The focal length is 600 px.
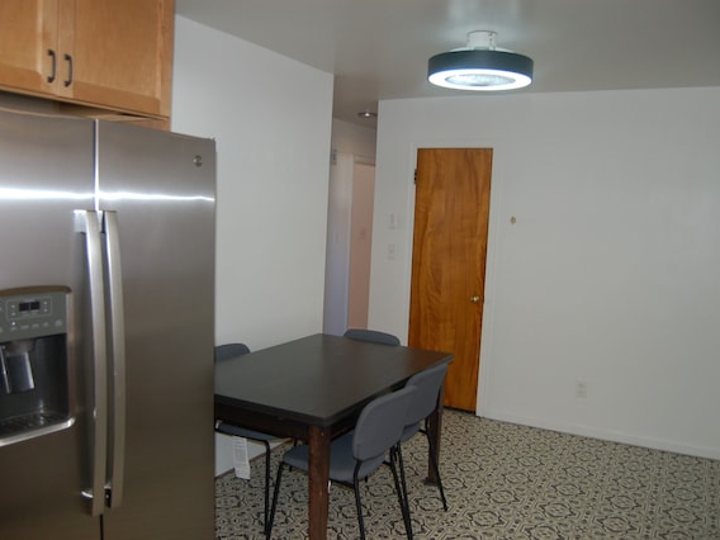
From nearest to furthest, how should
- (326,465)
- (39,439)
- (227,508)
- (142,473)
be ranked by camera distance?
1. (39,439)
2. (142,473)
3. (326,465)
4. (227,508)

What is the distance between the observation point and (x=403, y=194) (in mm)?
4910

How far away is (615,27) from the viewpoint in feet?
9.16

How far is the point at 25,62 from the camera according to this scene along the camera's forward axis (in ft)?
5.85

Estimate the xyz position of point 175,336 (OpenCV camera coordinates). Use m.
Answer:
(-0.62, 0.22, 2.02)

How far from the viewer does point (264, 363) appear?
3054 mm

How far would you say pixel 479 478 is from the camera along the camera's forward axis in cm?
363

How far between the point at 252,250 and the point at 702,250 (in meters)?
2.96

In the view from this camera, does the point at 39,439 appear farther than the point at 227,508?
No

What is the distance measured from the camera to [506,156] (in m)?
4.55

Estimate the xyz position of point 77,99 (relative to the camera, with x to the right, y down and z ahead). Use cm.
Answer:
(-91, -55, 193)

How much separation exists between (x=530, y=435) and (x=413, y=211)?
6.33ft

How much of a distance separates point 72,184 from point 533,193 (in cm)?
352

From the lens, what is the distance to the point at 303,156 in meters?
3.95

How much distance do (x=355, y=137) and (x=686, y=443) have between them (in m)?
4.08

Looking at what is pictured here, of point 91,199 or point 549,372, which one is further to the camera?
point 549,372

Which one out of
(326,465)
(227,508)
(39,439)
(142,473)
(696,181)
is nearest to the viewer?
(39,439)

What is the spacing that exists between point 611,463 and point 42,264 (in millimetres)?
3640

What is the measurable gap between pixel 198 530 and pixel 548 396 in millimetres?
3053

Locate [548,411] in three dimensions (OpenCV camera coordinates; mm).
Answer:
(1411, 1059, 4531)

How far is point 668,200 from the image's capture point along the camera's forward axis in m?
4.11

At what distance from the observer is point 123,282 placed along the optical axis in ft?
5.96

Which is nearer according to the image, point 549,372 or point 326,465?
point 326,465
